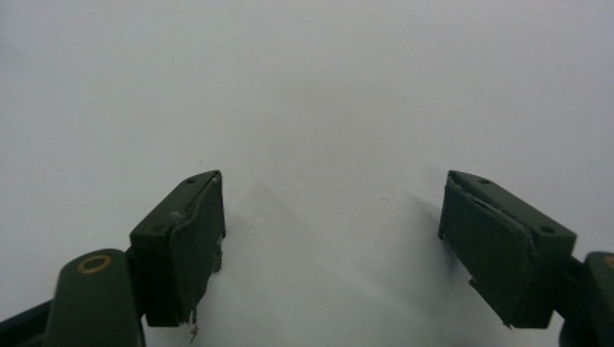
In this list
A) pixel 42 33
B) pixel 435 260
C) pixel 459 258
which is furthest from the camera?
pixel 42 33

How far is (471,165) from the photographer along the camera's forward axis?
12.3cm

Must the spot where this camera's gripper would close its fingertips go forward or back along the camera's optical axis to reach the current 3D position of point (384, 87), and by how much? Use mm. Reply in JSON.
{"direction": "forward", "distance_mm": 28}

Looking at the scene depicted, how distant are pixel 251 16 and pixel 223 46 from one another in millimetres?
26

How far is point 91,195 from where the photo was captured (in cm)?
11.3

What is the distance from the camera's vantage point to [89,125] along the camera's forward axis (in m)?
0.128

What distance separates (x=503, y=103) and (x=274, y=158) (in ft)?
0.342

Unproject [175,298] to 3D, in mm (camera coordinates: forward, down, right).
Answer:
(62, 25, -26)

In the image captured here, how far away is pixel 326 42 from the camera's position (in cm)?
15.5

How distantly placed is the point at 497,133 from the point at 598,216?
1.78 inches

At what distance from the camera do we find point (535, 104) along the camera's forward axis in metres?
0.139

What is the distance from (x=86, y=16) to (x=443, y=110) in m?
0.182

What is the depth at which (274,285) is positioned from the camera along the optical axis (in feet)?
0.327

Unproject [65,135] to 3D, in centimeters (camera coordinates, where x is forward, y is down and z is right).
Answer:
(12.5, -1.5, -9.6)

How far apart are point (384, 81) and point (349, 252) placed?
3.17 inches

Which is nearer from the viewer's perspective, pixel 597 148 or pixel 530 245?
pixel 530 245

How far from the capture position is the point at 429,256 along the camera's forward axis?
0.345 ft

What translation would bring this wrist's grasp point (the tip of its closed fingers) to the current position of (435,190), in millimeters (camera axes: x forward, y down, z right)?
(4, 0, 39)

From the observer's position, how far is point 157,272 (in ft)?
0.197

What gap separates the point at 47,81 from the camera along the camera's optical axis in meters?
0.138

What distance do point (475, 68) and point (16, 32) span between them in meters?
0.223

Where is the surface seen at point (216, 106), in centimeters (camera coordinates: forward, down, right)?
(13.3, -2.8, -3.8)

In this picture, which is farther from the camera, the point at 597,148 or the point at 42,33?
the point at 42,33

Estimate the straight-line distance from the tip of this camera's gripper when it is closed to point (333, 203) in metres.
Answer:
0.004

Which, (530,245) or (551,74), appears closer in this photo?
(530,245)

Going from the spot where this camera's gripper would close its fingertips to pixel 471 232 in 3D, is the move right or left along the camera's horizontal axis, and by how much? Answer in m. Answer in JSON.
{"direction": "right", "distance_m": 0.033}

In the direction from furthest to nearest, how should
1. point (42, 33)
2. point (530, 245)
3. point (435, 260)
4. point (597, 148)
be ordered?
point (42, 33), point (597, 148), point (435, 260), point (530, 245)
